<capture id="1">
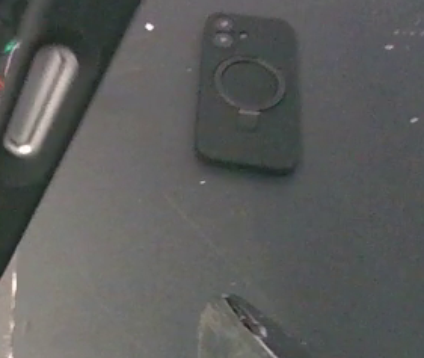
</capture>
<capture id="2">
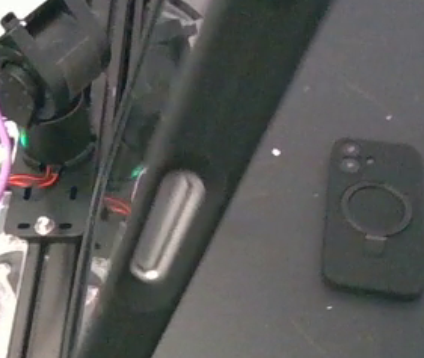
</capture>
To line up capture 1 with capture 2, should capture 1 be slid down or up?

down

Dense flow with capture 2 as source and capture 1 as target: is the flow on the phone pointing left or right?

left

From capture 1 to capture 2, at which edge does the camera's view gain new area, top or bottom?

top

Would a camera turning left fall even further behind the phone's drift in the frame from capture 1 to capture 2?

yes

